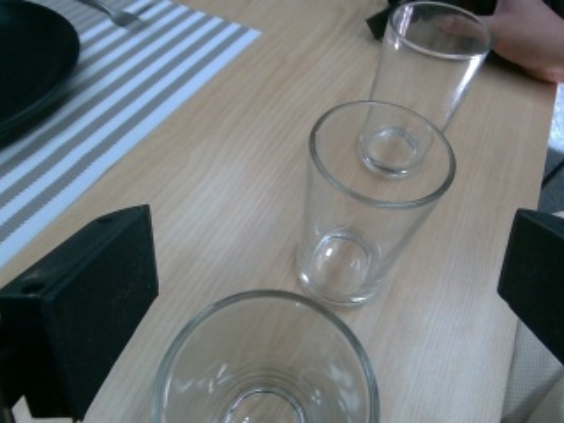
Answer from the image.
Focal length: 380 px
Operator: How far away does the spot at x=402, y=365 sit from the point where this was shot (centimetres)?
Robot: 21.8 centimetres
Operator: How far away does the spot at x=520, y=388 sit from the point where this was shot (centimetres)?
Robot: 21.5 centimetres
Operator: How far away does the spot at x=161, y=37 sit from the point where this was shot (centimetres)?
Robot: 39.2 centimetres
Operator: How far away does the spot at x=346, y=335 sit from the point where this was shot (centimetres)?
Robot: 11.7 centimetres
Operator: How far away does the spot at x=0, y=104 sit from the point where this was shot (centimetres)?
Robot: 31.9 centimetres
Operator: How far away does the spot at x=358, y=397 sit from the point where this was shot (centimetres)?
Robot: 11.4 centimetres
